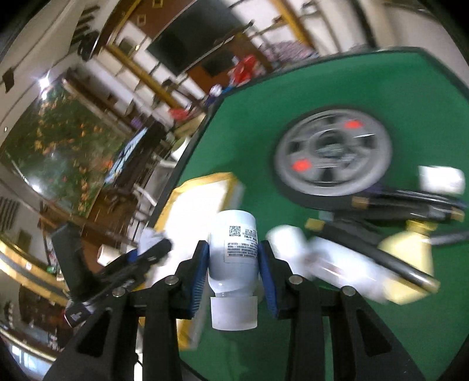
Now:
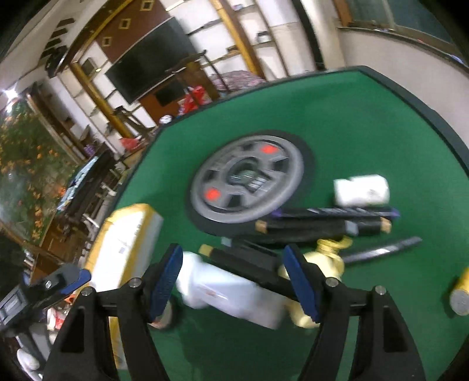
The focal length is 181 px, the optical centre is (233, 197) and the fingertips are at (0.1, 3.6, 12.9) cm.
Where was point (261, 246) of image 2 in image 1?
[368, 222]
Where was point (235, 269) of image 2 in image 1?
[350, 244]
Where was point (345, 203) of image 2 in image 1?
[433, 190]
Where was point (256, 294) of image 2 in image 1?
[370, 268]
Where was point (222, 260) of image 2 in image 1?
[334, 235]
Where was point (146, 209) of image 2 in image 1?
[229, 177]
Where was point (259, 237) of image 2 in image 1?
[360, 213]
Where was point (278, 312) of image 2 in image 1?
[384, 285]
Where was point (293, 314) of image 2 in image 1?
[389, 289]
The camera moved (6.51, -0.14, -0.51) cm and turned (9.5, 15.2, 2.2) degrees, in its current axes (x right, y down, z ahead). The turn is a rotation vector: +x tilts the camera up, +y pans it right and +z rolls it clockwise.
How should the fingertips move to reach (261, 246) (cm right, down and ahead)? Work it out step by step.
In image 1: (368, 222)
Lens distortion: too large to triangulate
Depth: about 18.8 cm
Right of the camera = (x - centre x) * depth / focal length = (261 - 233) * 18.8 / 181 = 2.9 cm
Down from the camera = (y - centre y) * depth / focal length = (246 - 197) * 18.8 / 181 = 5.1 cm
Offset = (right, down, depth) - fingertips = (2.9, 5.1, 18.8) - (0.1, 3.6, 12.9) = (2.8, 1.5, 5.9) cm
Between the fingers? no
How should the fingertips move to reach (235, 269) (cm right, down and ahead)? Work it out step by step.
In image 1: (350, 244)
Lens distortion: too large to triangulate
Depth: about 15.1 cm
Right of the camera: about 0.2 cm
Down from the camera: about 6.4 cm
Offset = (right, down, depth) - fingertips = (0.2, 6.4, 15.1) - (0.1, 3.6, 12.9) = (0.1, 2.8, 2.2) cm
Between the fingers? no
